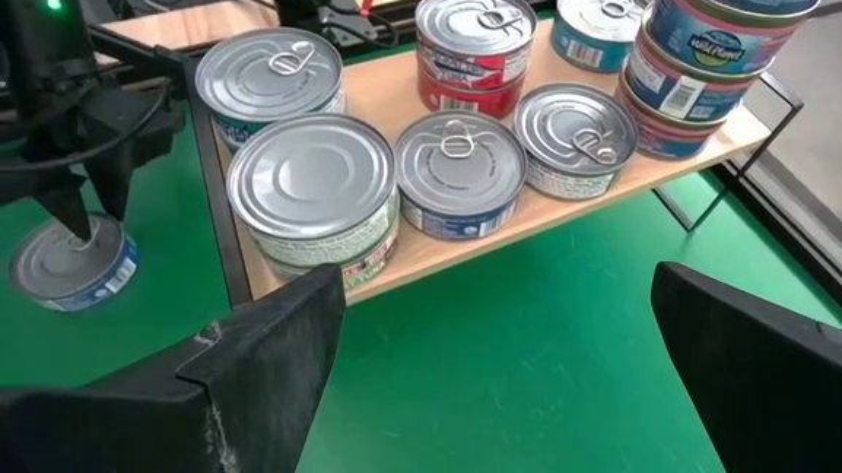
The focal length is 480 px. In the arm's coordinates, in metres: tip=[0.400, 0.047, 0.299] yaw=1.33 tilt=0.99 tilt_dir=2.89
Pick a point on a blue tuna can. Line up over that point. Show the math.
Blue tuna can: at (601, 8)
Going straight down, the gripper lands at: (470, 469)
Error right in the picture ≈ 0.107 m
Error up in the picture ≈ 0.323 m
Picture right, in the arm's axes = (cos(yaw), sin(yaw)) = (cos(1.33), sin(1.33)) = (0.238, 0.971)
Picture up, in the arm's axes = (-sin(yaw), cos(yaw)) = (-0.971, 0.238)
Move = error right × picture right + error up × picture up = 0.107 × (0.238, 0.971) + 0.323 × (-0.971, 0.238) = (-0.288, 0.181) m
Goal = tip + move = (0.400, 0.047) + (-0.288, 0.181) = (0.112, 0.228) m
Length of the move = √((-0.288)² + 0.181²) = 0.340 m
Already lined up (within 0.02 m)? 0.340 ≥ 0.02, so no
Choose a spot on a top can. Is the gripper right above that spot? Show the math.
Top can: at (474, 19)
Going straight down, the gripper lands at: (470, 469)
Error right in the picture ≈ -0.003 m
Error up in the picture ≈ 0.254 m
Picture right, in the arm's axes = (cos(yaw), sin(yaw)) = (cos(1.33), sin(1.33)) = (0.238, 0.971)
Picture up, in the arm's axes = (-sin(yaw), cos(yaw)) = (-0.971, 0.238)
Move = error right × picture right + error up × picture up = -0.003 × (0.238, 0.971) + 0.254 × (-0.971, 0.238) = (-0.247, 0.058) m
Goal = tip + move = (0.400, 0.047) + (-0.247, 0.058) = (0.153, 0.105) m
Length of the move = √((-0.247)² + 0.058²) = 0.254 m
Lined up (within 0.02 m)? 0.254 ≥ 0.02, so no
